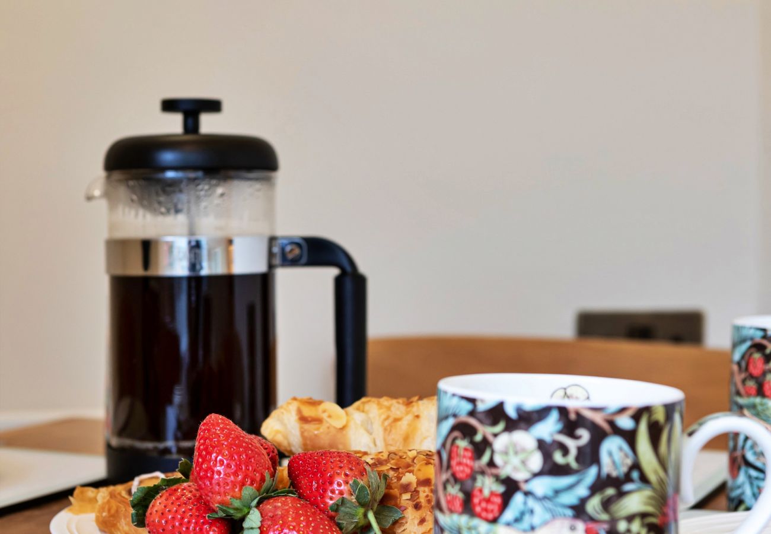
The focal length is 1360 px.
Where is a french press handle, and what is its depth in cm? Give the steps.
Pixel: (343, 306)
Endpoints: (311, 237), (366, 393)
Size in the image = √((366 − 311)² + (393 − 237)²) = 165 px
Actual size ≈ 10.0 cm
Depth = focal length × actual size / size in the image = 1360 × 10.0 / 165 = 82.4 cm
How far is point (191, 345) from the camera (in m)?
0.79
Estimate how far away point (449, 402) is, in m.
0.52
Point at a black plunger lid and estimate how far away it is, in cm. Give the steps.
Pixel: (190, 146)
Endpoints: (110, 146), (270, 146)
Size in the image = 270 − 110 = 160 px
Actual size ≈ 9.4 cm
Depth = focal length × actual size / size in the image = 1360 × 9.4 / 160 = 79.9 cm
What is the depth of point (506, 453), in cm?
50.4
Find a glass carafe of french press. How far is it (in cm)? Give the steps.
Pixel: (201, 290)
Endpoints: (189, 454), (207, 102)
Size in the image = √((207 − 189)² + (454 − 102)²) = 352 px
Actual size ≈ 20.7 cm
Depth = focal length × actual size / size in the image = 1360 × 20.7 / 352 = 80.0 cm
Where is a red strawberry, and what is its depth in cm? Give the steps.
Pixel: (228, 461)
Endpoints: (214, 413), (238, 498)
Size in the image = √((238 − 214)² + (498 − 413)²) = 88 px
Actual size ≈ 3.7 cm
Depth = focal length × actual size / size in the image = 1360 × 3.7 / 88 = 57.2 cm
